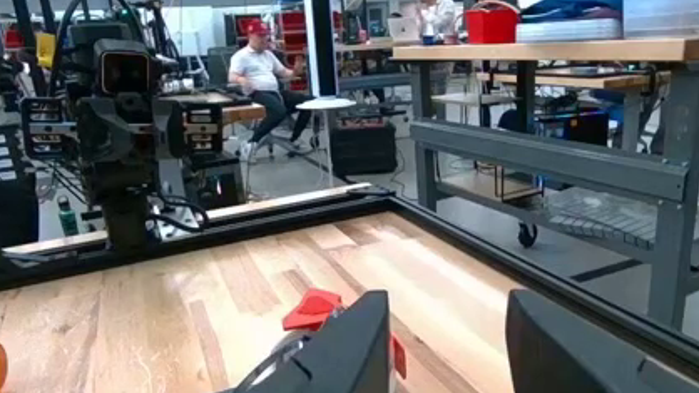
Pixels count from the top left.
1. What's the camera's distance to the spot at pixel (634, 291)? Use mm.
~2139 mm
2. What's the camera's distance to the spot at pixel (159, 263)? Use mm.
~712 mm
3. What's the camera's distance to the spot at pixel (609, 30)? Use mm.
~1319 mm
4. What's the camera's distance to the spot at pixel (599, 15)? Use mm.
~1374 mm
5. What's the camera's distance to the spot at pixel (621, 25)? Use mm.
~1310 mm
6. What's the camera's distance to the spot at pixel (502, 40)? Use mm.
~1710 mm
